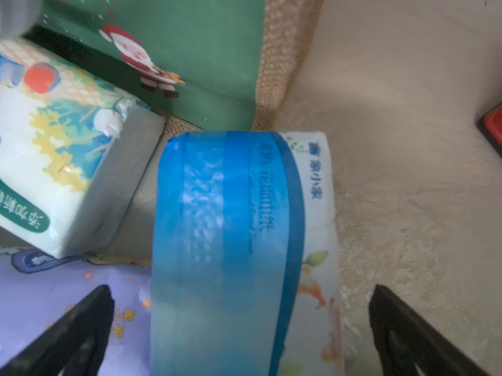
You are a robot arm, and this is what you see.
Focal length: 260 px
three-part gripper move to the deeper blue pack at (223, 228): 0.7 centimetres left, 3.0 centimetres up, 0.5 centimetres forward
